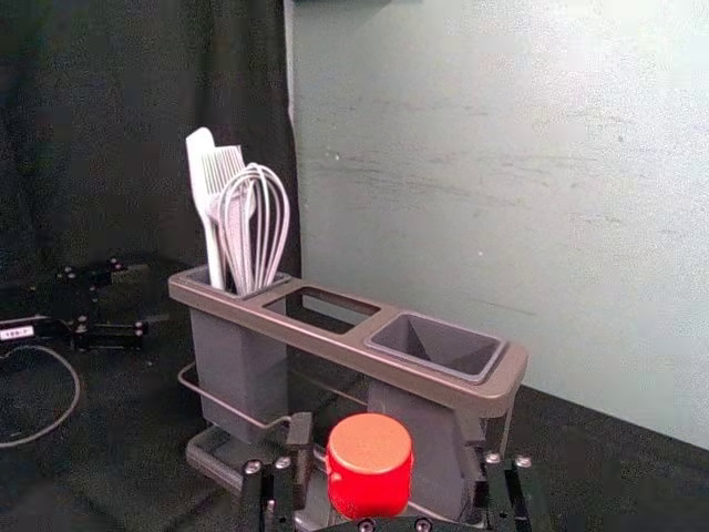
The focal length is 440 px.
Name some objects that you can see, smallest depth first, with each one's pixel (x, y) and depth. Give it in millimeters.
gray utensil holder: [469, 356], 246 mm
white slotted utensil: [227, 162], 298 mm
gray utensil holder: [245, 368], 300 mm

